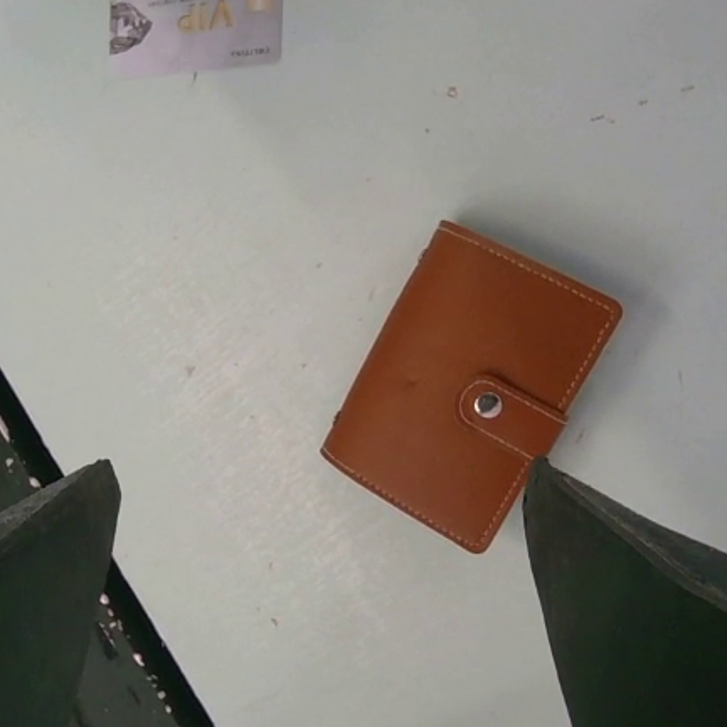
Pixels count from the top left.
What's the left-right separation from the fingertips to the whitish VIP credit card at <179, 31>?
6.4 cm to the left.
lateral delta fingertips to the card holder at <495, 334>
6.3 cm to the right.
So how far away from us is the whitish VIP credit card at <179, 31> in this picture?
32.4 cm.
